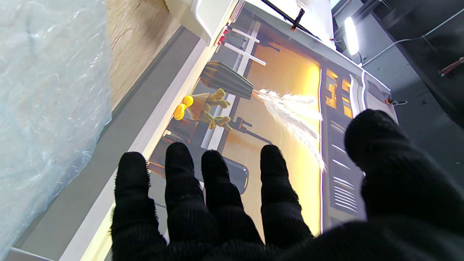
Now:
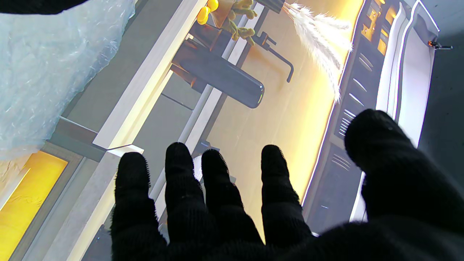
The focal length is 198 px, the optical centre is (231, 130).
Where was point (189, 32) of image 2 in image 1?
[167, 128]
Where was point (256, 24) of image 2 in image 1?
[230, 112]
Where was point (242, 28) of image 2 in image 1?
[218, 117]
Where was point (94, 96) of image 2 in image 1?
[58, 214]
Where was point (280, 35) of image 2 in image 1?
[254, 118]
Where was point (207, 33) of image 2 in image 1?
[185, 127]
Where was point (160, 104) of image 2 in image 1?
hidden
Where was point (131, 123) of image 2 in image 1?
[101, 240]
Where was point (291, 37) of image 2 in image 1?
[265, 117]
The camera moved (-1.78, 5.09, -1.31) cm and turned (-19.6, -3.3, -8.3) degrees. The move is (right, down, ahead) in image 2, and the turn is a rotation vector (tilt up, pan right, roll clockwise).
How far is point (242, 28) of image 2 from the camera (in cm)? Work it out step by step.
Same point in image 1: (218, 117)
Lens distortion: small
Without the rotation = (218, 117) rotated by (19.6, 3.3, 8.3) degrees = (236, 44)
Disparity in y = 44 - 28 = 16 px
Pixels from centre = 44 - 130 = -86 px
Depth = (focal length * move down - pixels from centre * move ahead) / disparity = (198 * 5.09 - (-86) * (-1.31)) / 16 = (1007.82 - 112.66) / 16 = 895.16 / 16 = 55.9 cm
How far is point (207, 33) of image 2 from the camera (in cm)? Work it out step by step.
Same point in image 1: (185, 127)
Lens distortion: small
Without the rotation = (185, 127) rotated by (19.6, 3.3, 8.3) degrees = (200, 50)
Disparity in y = 50 - 33 = 17 px
Pixels from centre = 50 - 130 = -80 px
Depth = (focal length * move down - pixels from centre * move ahead) / disparity = (198 * 5.09 - (-80) * (-1.31)) / 17 = (1007.82 - 104.8) / 17 = 903.02 / 17 = 53.1 cm
